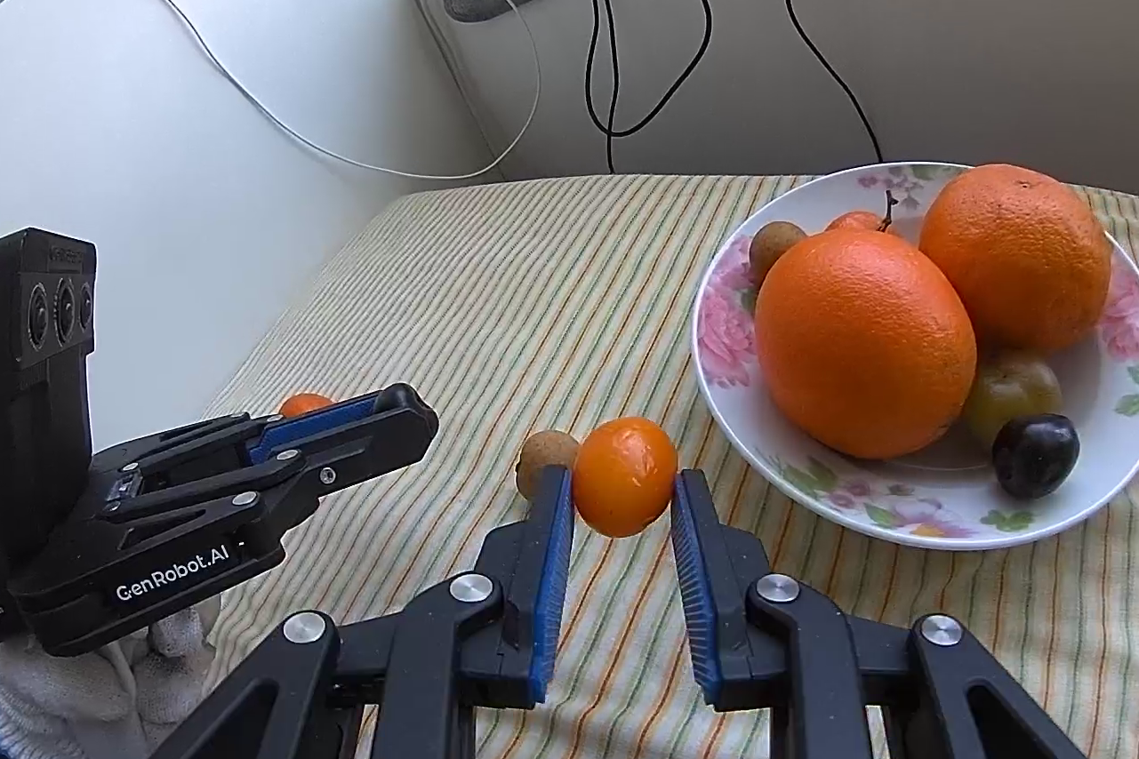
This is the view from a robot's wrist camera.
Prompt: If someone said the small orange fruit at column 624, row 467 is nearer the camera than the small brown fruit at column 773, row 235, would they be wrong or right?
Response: right

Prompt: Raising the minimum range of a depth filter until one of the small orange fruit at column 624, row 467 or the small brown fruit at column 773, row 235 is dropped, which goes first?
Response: the small orange fruit

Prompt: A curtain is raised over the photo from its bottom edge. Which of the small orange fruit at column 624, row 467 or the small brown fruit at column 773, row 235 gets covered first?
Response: the small orange fruit

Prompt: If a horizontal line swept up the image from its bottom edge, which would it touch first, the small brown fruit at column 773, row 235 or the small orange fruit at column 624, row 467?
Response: the small orange fruit

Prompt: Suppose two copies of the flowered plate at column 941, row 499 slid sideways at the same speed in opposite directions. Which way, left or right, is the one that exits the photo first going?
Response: right

